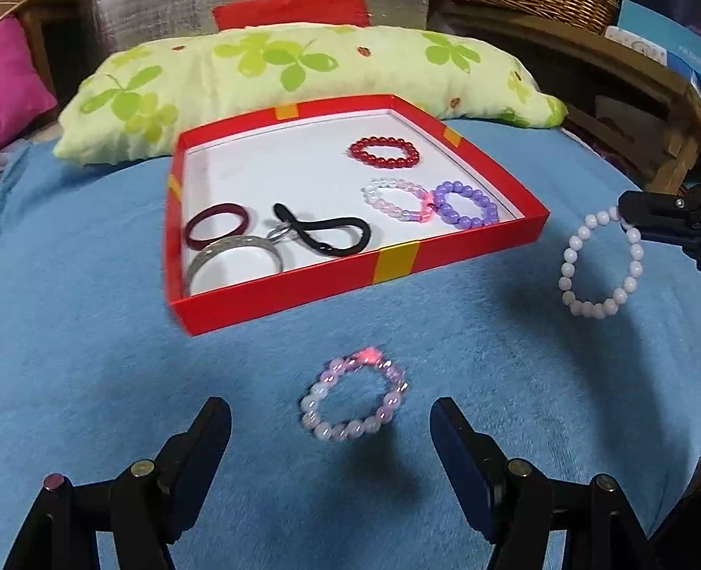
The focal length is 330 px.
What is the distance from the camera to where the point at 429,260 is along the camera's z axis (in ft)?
0.648

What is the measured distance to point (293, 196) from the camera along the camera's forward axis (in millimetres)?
251

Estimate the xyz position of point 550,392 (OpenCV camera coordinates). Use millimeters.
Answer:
(111, 56, 150)

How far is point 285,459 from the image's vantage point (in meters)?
0.127

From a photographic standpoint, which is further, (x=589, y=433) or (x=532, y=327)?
(x=532, y=327)

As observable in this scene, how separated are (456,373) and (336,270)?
0.272 feet

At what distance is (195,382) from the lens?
14.8 centimetres

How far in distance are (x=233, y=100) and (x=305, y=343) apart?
1.031 ft

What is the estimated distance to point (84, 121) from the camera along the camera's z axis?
0.850 feet

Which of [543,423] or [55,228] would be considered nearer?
[543,423]

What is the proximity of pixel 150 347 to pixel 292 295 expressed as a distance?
3.50 inches

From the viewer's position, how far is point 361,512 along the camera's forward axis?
113 millimetres

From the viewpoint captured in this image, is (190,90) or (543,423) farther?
(190,90)

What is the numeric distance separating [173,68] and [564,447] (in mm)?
507

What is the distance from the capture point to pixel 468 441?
0.078 metres

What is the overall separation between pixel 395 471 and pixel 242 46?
464mm

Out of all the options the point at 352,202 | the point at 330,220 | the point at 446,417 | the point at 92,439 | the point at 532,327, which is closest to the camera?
the point at 446,417

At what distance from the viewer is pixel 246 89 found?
0.325 m

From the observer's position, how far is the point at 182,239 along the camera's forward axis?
216 mm

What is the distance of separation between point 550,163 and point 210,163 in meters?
0.419

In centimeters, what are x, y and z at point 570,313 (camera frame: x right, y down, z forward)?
(15.0, 1.5, 18.7)

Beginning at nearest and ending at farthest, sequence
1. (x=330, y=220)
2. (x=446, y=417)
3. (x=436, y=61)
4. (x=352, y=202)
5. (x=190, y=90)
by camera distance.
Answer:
1. (x=446, y=417)
2. (x=330, y=220)
3. (x=352, y=202)
4. (x=190, y=90)
5. (x=436, y=61)

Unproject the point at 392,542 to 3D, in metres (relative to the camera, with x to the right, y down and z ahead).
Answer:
(0.020, 0.106, 0.105)
